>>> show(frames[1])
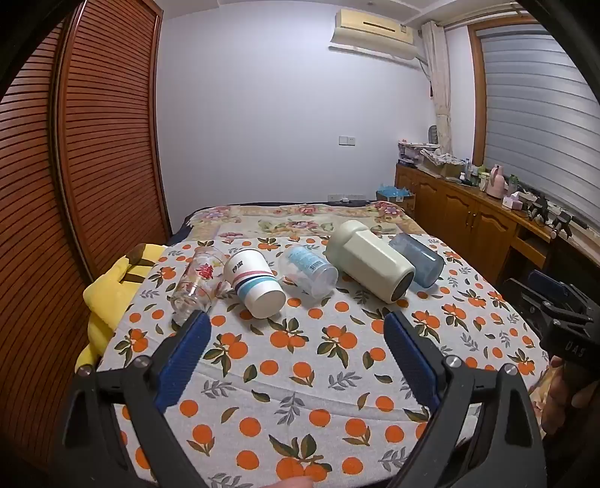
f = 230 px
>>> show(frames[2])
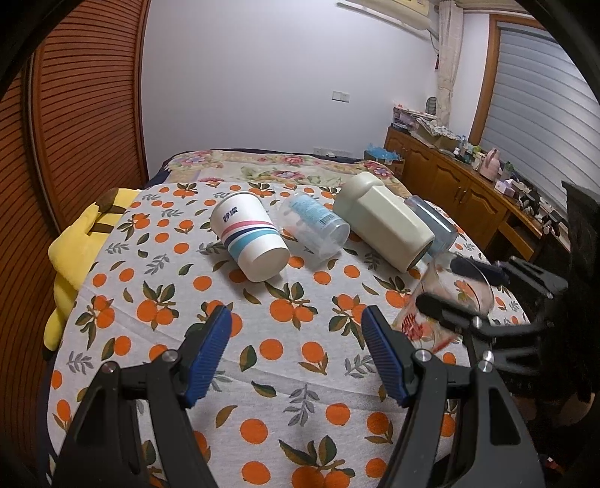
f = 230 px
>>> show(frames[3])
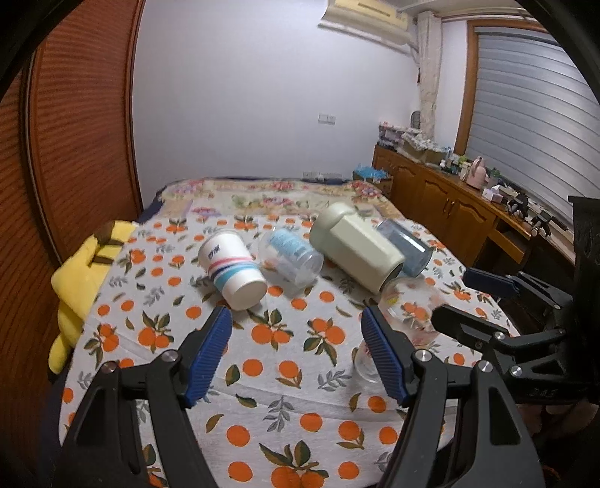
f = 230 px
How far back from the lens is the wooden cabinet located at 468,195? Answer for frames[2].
123.1 centimeters.
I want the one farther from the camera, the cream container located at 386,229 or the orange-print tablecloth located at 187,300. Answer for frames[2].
The cream container.
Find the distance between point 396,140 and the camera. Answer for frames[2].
196.1 centimeters.
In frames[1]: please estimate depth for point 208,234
108.1 centimeters.
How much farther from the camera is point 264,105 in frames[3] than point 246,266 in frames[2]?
155.5 centimeters.
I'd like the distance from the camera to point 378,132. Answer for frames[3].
214.6 centimeters.
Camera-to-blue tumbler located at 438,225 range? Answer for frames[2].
31.0 centimeters.
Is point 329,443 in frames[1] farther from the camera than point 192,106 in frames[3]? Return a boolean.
False
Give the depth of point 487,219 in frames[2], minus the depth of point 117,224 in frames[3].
59.0 centimeters.
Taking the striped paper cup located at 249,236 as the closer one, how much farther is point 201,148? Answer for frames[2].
167.7 centimeters.
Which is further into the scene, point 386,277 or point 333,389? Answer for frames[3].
Point 386,277.
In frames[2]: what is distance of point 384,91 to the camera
179.5 centimeters.
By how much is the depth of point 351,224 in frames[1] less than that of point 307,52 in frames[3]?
115.4 centimeters.
